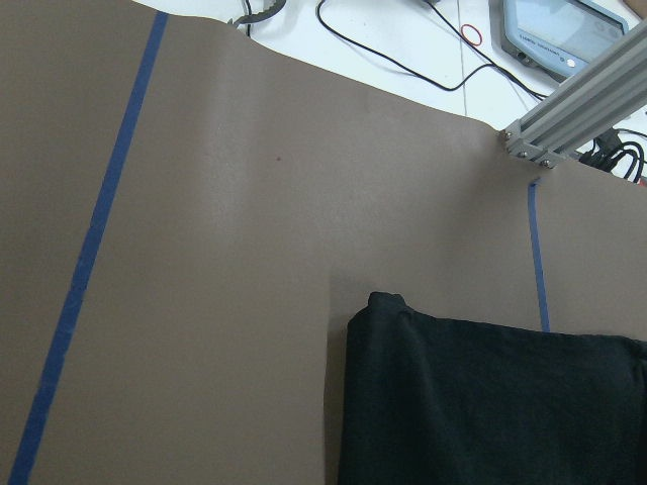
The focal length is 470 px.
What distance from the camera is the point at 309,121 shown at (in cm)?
43.0

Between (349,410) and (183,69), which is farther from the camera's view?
(183,69)

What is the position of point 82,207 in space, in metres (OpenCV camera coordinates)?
(-0.168, -0.026, 0.326)

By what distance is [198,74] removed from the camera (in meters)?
0.40

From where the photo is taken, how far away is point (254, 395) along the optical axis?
32.5 centimetres

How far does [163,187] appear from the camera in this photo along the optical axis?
353 mm

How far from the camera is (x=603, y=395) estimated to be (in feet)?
1.43

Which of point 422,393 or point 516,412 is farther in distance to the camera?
point 516,412

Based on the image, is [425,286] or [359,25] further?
[359,25]

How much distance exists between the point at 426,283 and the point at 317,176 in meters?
0.13

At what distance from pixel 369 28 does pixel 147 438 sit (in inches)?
23.62

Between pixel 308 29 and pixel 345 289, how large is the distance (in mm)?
406

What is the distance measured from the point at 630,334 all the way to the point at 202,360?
43.6 centimetres

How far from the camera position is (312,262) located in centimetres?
38.0

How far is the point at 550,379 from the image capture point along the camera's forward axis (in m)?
0.42

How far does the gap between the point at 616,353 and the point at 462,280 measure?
0.18 metres

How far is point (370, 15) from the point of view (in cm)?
68.4

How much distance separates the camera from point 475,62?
0.74 m

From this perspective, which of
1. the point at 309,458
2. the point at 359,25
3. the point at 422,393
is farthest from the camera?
the point at 359,25

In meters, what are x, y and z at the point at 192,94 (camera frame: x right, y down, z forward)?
(-0.109, -0.126, 0.392)

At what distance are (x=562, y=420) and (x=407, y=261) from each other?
0.19 meters

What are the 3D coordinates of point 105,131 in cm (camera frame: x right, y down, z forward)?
(-16.4, -8.5, 35.2)

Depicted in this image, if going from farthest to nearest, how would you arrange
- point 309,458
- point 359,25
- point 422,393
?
point 359,25
point 422,393
point 309,458
